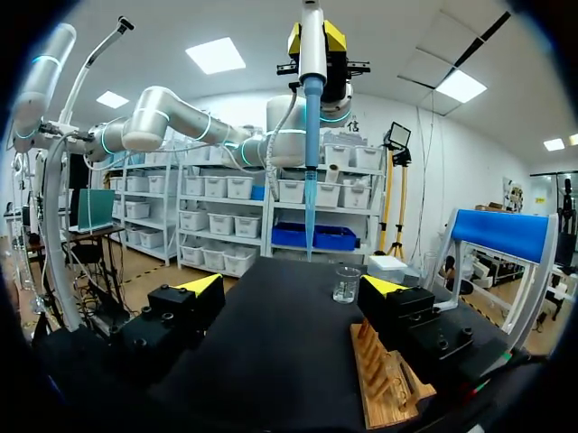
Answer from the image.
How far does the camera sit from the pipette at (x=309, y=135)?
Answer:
13.4 cm
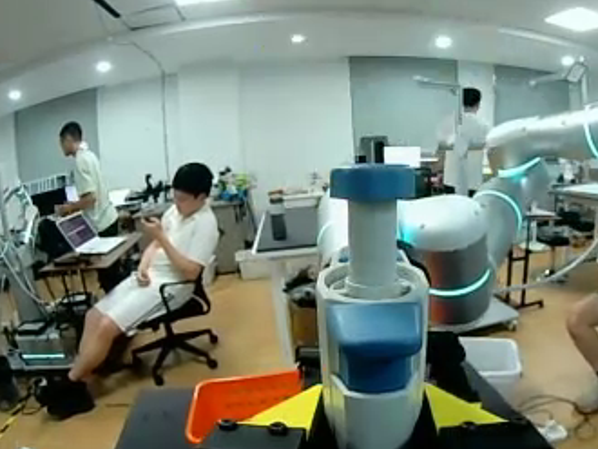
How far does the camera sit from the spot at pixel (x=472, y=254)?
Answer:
42.2 cm
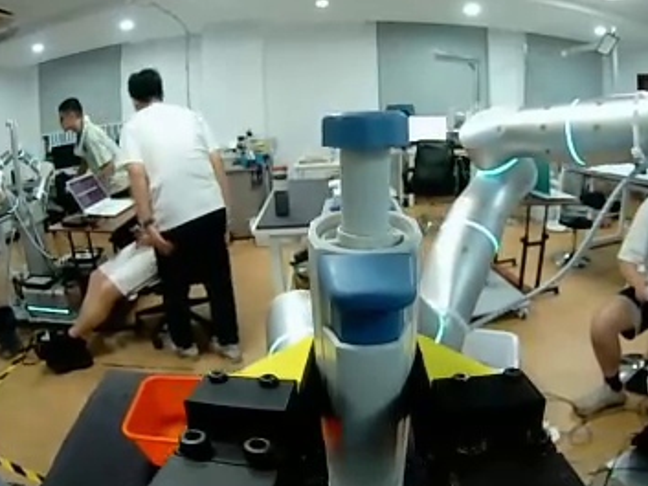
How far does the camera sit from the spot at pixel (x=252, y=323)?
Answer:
246.6 cm
